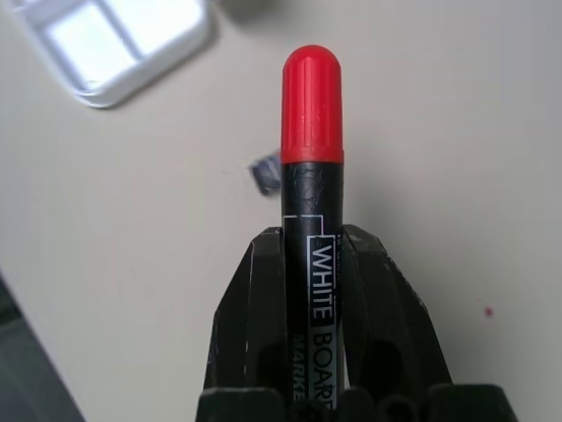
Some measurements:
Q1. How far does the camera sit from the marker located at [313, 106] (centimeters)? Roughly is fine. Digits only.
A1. 11

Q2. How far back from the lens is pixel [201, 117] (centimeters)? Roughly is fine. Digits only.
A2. 22

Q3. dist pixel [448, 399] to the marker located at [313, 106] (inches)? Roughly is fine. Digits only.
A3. 3

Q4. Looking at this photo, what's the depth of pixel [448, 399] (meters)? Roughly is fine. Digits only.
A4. 0.06

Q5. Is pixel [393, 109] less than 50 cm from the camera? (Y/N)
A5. Y.

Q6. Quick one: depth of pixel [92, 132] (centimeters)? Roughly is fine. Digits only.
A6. 22

